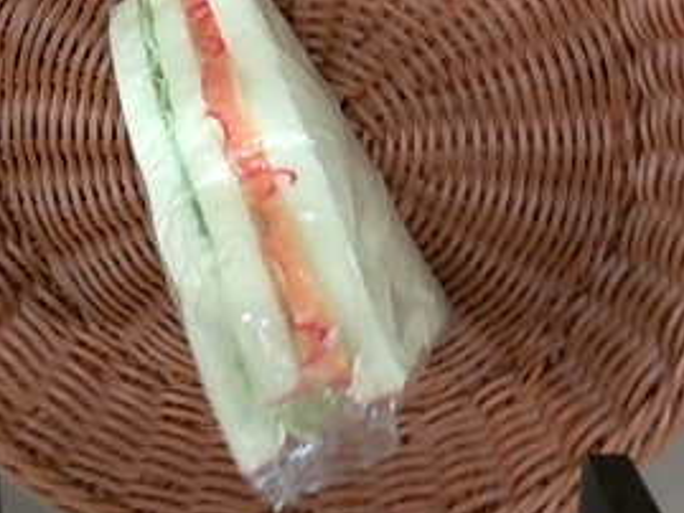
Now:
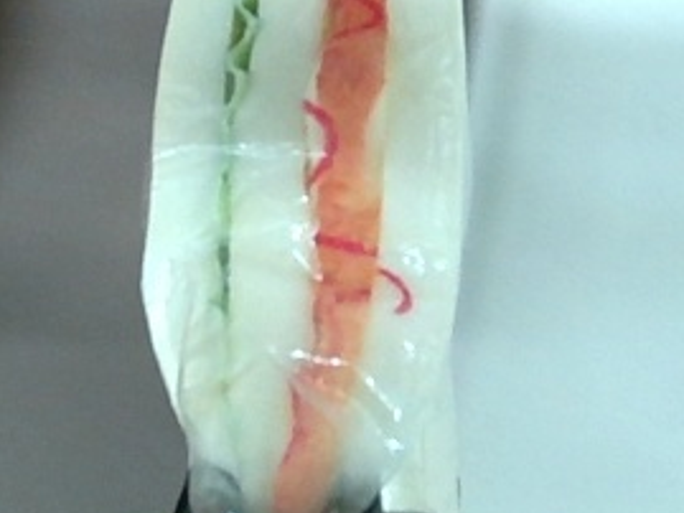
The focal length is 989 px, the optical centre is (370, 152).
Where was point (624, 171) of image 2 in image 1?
out of view
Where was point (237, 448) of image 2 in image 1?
moved
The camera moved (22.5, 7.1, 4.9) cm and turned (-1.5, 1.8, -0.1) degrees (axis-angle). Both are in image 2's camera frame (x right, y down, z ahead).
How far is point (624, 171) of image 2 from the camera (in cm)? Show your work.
Match in image 1: out of view, so can't triangulate
Depth ≈ 31.5 cm
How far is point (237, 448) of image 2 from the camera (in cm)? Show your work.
Match in image 1: it moved, so can't triangulate
Depth ≈ 12.7 cm
